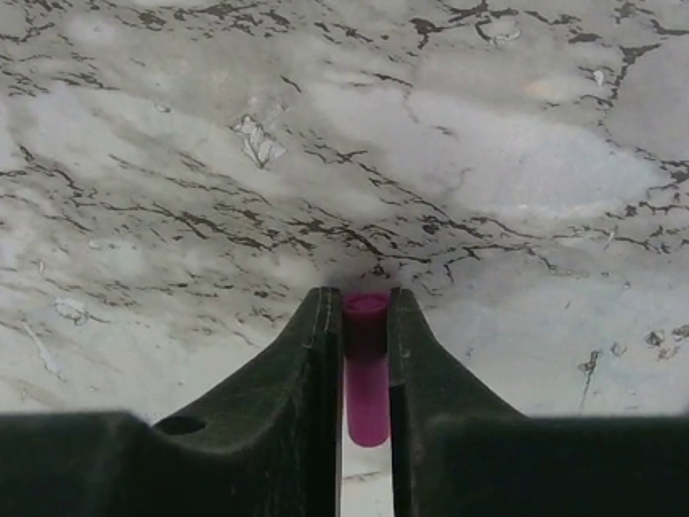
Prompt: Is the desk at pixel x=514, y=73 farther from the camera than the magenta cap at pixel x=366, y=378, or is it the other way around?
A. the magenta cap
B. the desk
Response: A

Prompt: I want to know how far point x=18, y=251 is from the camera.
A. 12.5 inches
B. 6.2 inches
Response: B

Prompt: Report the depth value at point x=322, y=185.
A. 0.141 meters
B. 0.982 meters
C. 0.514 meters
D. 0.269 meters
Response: A

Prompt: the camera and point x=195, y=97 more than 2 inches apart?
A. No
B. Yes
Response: B

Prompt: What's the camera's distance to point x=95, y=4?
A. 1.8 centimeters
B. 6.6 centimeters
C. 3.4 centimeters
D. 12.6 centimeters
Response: D

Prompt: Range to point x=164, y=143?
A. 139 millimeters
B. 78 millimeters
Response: A

